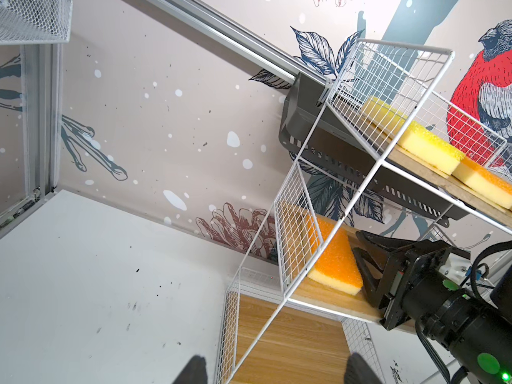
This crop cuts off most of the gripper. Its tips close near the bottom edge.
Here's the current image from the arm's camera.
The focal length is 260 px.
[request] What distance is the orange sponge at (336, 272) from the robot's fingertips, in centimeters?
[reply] 24.0 cm
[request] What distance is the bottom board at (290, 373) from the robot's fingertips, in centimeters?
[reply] 44.2 cm
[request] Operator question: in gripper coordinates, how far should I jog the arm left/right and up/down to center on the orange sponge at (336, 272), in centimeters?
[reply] 7.9 cm to the right and 11.4 cm down
